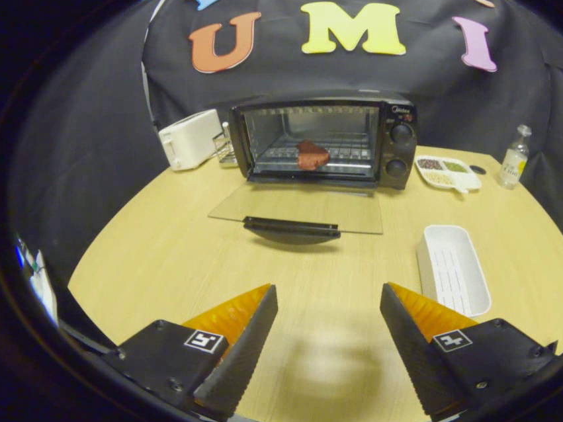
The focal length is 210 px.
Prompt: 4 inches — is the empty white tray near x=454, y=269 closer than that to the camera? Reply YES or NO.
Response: NO

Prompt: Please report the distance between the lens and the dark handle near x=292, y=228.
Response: 11.1 inches

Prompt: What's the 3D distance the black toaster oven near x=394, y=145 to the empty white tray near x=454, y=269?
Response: 9.9 inches

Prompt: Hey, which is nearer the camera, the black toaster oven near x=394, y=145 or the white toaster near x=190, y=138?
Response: the black toaster oven

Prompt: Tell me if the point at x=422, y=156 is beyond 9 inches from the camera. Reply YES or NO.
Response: YES

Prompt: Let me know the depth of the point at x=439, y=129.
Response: 21.8 inches

